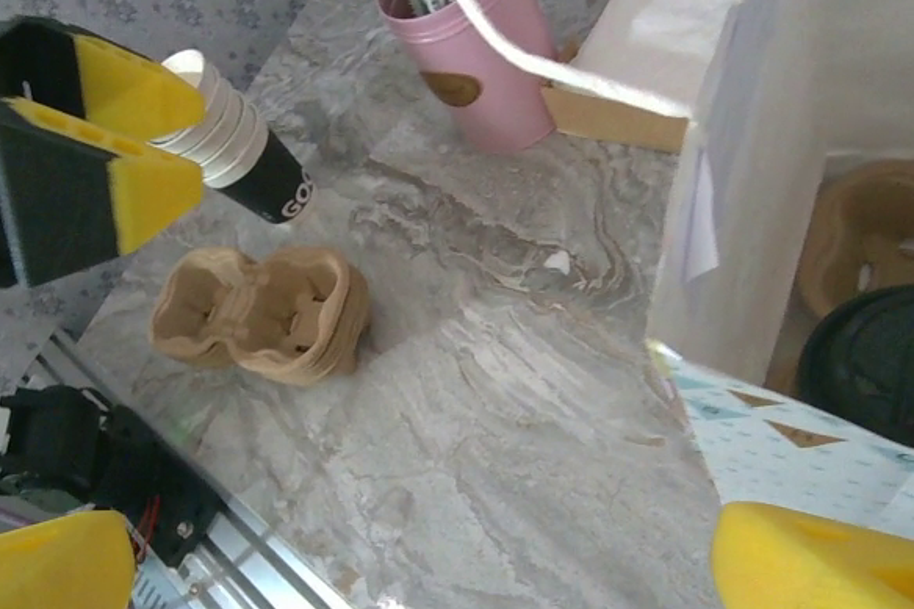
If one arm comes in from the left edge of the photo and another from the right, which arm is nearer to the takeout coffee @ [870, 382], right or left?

right

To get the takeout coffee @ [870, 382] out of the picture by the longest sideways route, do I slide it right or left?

left

